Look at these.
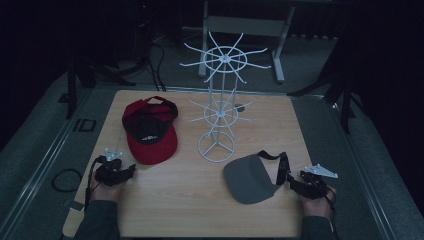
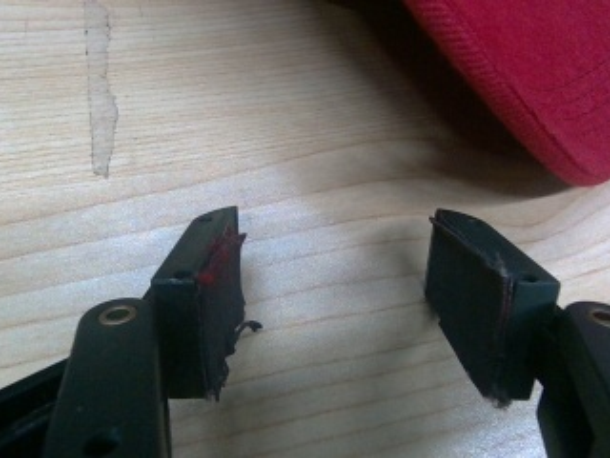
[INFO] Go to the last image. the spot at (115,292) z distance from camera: 4.1 in
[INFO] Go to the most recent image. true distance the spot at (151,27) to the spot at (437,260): 5.0 in
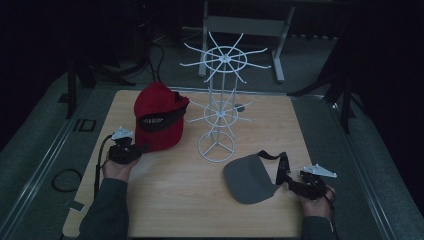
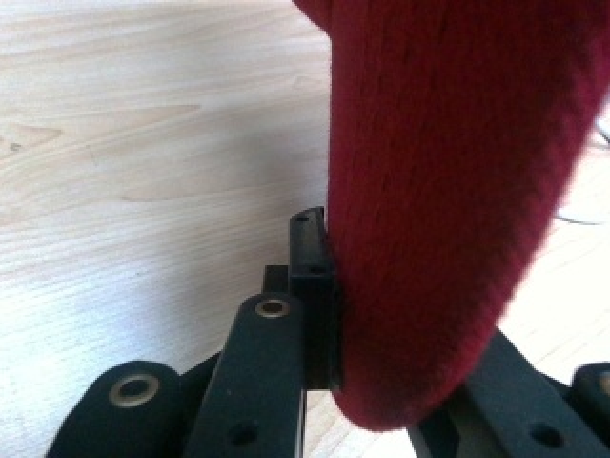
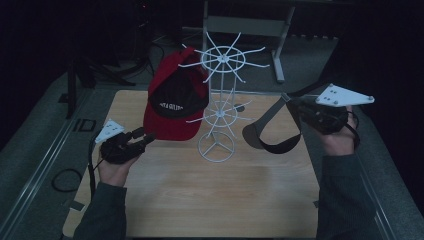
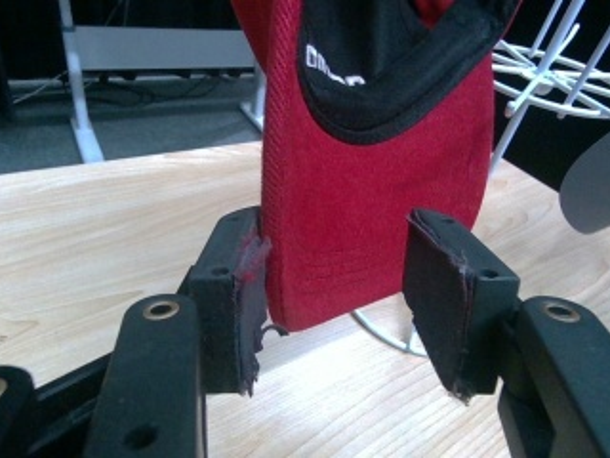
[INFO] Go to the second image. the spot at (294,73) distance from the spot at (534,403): 4.6 in
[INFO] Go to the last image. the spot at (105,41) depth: 56.5 in
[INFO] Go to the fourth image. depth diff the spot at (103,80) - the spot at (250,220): 1.2 in
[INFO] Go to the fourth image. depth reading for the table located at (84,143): 7.9 in
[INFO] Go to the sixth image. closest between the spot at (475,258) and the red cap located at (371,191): the spot at (475,258)
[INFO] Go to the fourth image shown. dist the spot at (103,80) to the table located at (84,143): 1.9 in
